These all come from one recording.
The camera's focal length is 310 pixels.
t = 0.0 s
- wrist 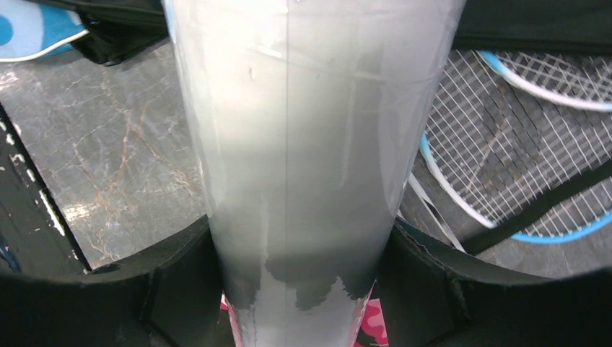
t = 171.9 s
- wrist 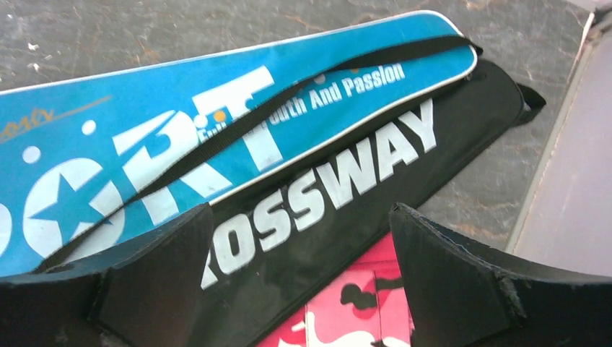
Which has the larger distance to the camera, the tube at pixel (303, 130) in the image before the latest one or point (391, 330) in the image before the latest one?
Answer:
point (391, 330) in the image before the latest one
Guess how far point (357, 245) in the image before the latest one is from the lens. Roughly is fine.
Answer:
9 centimeters
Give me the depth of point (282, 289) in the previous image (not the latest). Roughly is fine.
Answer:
10 centimeters
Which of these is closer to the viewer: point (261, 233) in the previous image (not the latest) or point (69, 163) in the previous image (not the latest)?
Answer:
point (261, 233) in the previous image (not the latest)
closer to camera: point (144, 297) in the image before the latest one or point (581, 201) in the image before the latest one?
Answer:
point (144, 297) in the image before the latest one
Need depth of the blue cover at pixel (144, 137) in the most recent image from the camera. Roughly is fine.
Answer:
31 centimeters
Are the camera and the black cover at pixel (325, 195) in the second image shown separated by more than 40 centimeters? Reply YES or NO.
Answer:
NO
